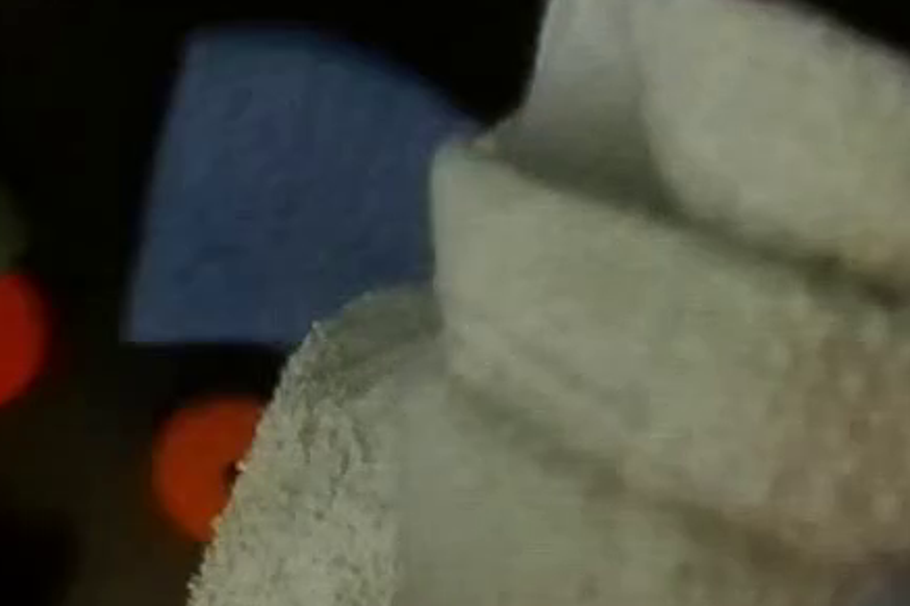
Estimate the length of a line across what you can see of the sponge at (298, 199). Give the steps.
Real size ≈ 6.6 cm
Edge pixels: (263, 341), (338, 40)
Apparent size = √((338 - 263)² + (341 - 40)²) = 310 px
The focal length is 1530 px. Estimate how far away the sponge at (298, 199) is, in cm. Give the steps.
Distance = focal length · real size / apparent size = 1530 · 6.6 / 310 = 32.6 cm
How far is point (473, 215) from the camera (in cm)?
12.6
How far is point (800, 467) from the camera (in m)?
0.110
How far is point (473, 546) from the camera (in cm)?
12.3
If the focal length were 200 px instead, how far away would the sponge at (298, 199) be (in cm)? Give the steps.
Distance = focal length · real size / apparent size = 200 · 6.6 / 310 = 4.3 cm
